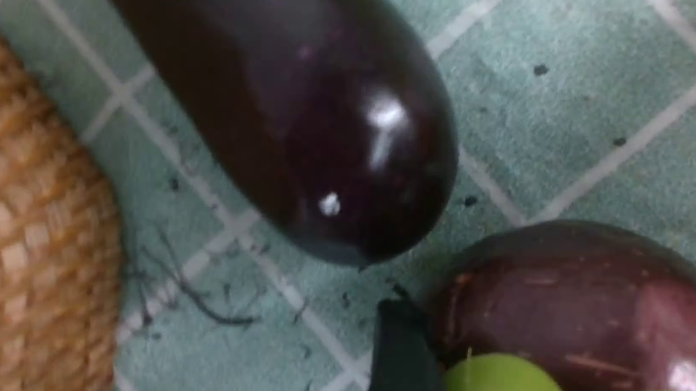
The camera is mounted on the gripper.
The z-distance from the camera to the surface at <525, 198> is 0.136 meters.
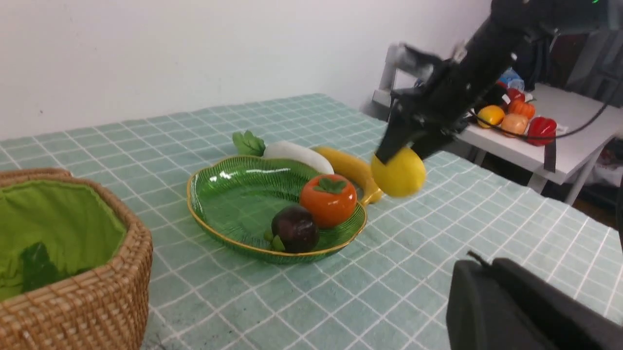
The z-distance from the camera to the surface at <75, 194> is 0.397 meters.
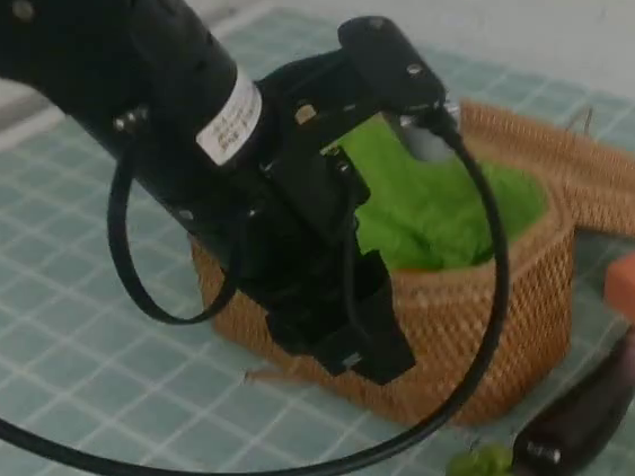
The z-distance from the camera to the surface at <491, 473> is 0.557 meters.
